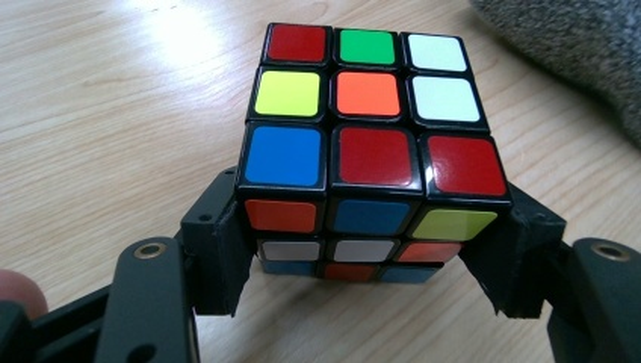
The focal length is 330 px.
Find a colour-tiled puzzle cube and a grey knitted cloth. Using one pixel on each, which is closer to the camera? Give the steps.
Colour-tiled puzzle cube: at (372, 185), depth ≈ 6.3 cm
Grey knitted cloth: at (578, 35), depth ≈ 14.8 cm
Comparison: 6.3 < 14.8
Answer: colour-tiled puzzle cube
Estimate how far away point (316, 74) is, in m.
0.080
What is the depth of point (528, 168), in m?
0.140
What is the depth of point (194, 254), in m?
0.066
